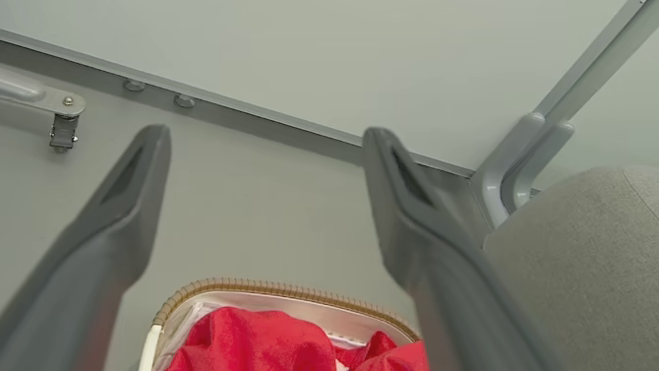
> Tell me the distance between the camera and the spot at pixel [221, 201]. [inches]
29.7
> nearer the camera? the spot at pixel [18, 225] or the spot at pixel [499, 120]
spot at pixel [18, 225]
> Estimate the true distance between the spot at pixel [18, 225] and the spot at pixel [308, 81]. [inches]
19.4
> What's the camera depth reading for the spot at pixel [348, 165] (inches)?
37.8
